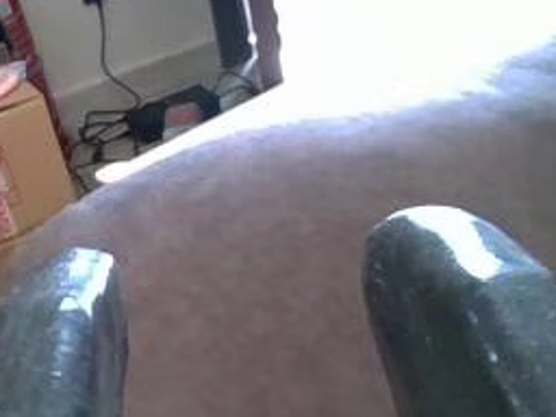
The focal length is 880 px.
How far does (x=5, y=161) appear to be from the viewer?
3.736ft

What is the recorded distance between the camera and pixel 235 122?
63.6 centimetres

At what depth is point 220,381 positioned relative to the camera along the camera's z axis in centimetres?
45.2

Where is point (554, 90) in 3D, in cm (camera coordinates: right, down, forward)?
(17.7, -7.5, 60.1)

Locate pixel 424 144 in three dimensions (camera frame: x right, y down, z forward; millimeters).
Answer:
(87, -38, 556)

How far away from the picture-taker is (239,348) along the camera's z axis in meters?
0.46

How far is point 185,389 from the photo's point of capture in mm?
449

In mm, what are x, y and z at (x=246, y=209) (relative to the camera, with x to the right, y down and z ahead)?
(-20, 1, 516)

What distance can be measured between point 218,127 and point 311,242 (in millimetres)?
172

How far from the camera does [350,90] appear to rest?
2.110 ft

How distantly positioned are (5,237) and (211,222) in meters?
0.75

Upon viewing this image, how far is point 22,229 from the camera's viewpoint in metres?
1.19

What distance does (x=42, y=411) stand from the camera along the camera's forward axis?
2.39 inches

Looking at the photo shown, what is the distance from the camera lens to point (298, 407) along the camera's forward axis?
45.4 centimetres
